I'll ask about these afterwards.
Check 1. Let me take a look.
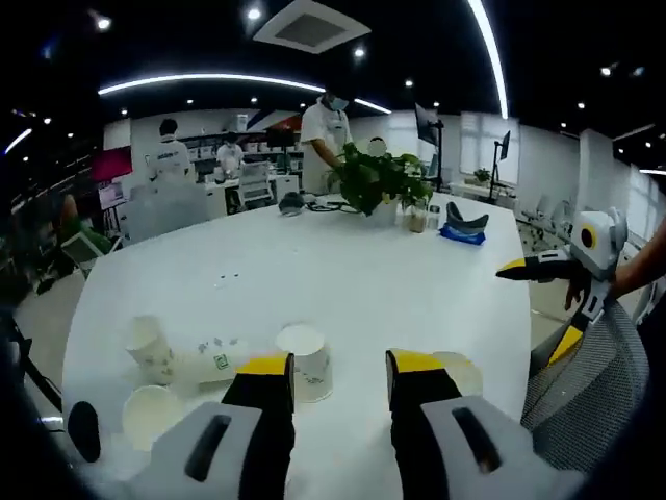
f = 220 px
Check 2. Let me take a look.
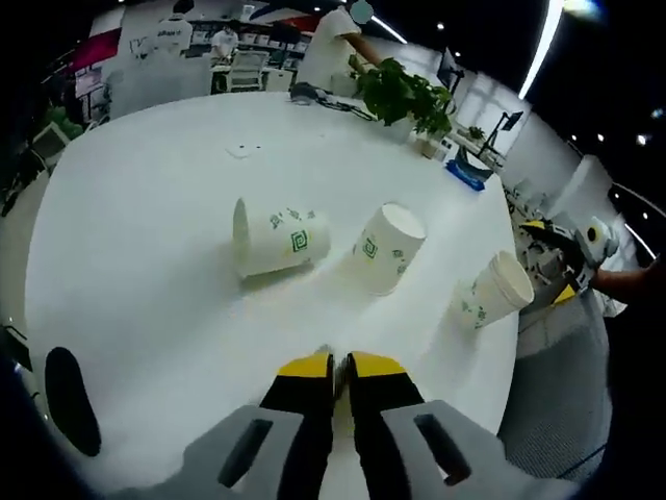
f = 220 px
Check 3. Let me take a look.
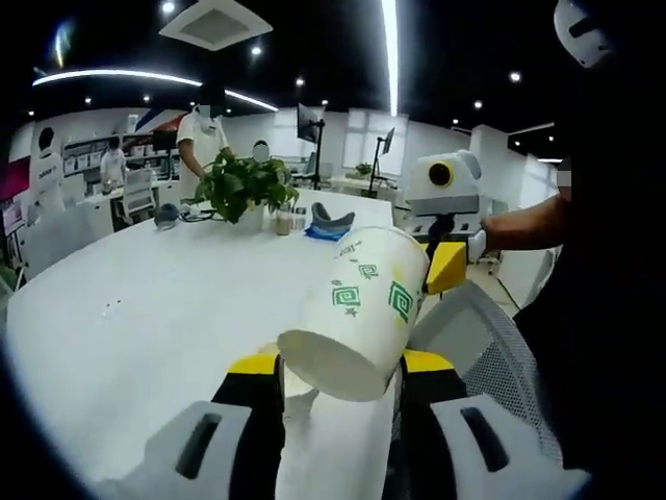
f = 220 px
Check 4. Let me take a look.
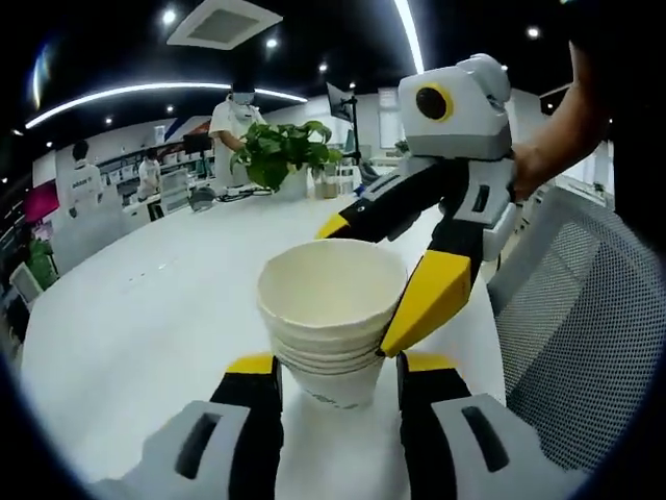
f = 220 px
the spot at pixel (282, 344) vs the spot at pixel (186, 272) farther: The spot at pixel (186, 272)
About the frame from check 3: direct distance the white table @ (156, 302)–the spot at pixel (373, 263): 50.3cm
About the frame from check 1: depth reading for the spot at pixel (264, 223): 87.1cm
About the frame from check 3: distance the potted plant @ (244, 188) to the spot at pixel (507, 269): 304.4cm
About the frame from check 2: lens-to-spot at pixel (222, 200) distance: 26.3cm
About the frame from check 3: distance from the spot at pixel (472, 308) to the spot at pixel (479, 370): 9.4cm
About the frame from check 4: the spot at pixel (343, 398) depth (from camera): 11.3cm
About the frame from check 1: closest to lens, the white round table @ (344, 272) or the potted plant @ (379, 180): The white round table
